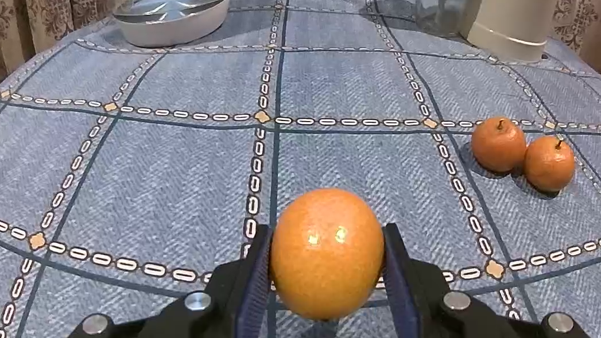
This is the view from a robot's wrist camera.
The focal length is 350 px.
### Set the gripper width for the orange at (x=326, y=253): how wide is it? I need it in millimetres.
35 mm

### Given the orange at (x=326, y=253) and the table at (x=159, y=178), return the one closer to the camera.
The orange

